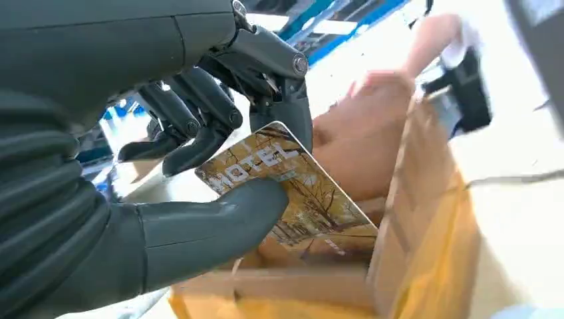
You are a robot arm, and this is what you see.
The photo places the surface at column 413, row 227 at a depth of 14.2 centimetres.
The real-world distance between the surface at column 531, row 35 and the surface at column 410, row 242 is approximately 26.9 centimetres.
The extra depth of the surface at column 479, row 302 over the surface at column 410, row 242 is 3.1 centimetres.
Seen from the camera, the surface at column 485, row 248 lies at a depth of 21.0 centimetres.
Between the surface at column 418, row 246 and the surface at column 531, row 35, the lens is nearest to the surface at column 418, row 246.
